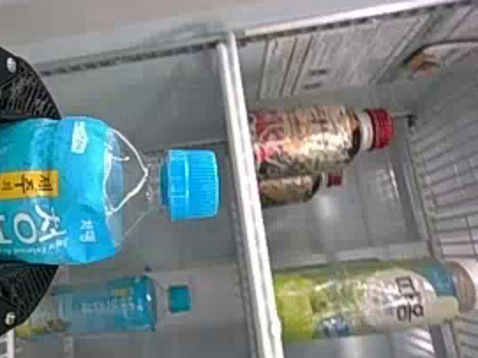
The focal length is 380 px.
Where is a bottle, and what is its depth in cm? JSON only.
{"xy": [34, 191], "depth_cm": 14.7}
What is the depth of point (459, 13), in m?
0.33
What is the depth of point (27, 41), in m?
0.31
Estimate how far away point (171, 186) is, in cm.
17.2
